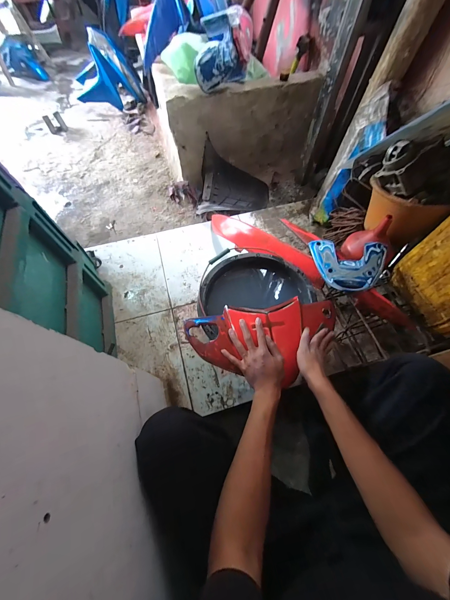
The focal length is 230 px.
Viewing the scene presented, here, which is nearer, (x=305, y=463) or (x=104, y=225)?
(x=305, y=463)

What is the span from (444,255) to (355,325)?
264 millimetres

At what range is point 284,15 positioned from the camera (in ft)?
3.655

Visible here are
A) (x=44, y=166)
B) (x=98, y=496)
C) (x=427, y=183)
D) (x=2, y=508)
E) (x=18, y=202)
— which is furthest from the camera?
(x=44, y=166)

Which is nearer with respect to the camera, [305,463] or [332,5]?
[305,463]

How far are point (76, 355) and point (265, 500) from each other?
35.3 centimetres

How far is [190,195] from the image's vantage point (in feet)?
3.928

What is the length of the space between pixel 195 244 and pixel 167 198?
43.9 centimetres

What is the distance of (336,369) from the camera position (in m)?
0.775

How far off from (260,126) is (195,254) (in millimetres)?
682

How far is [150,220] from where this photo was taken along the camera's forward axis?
1.213 meters

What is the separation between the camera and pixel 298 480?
65.3cm

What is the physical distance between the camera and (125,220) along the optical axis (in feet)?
3.984

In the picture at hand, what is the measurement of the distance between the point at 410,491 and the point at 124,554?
15.45 inches

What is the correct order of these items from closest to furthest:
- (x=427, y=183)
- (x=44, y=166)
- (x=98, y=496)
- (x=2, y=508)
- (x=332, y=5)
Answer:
(x=2, y=508), (x=98, y=496), (x=427, y=183), (x=332, y=5), (x=44, y=166)

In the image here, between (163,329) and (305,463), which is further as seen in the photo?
(163,329)

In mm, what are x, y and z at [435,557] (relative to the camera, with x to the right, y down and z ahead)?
(259, 317, 282)

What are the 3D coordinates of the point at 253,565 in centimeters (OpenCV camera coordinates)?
(3.6, 33.8, 29.2)

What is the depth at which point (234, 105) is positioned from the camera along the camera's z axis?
969 millimetres

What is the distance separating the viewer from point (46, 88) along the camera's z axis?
1791 millimetres

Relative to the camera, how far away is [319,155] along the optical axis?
1.100m

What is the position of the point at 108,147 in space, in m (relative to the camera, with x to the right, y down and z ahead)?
(-0.751, -0.986, 1.483)

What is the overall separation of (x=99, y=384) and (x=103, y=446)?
7.7cm
